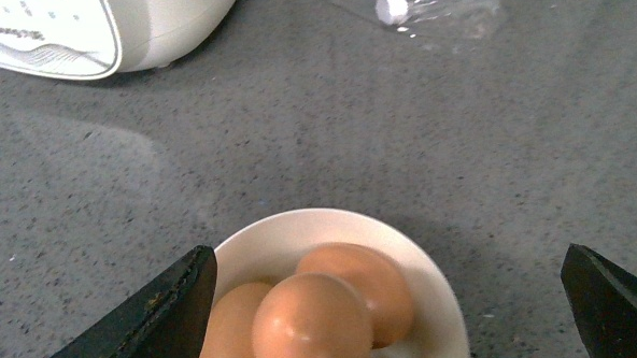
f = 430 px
> Does shifting the gripper rightward move it toward the egg at column 312, row 323?
nope
> Which lateral side of the fingertips, as seen in the photo, is the white bowl at column 266, row 251 on?
left
> So to get the egg at column 312, row 323 to the white bowl at column 266, row 251, are we moving it closer to the camera or farther from the camera?
farther
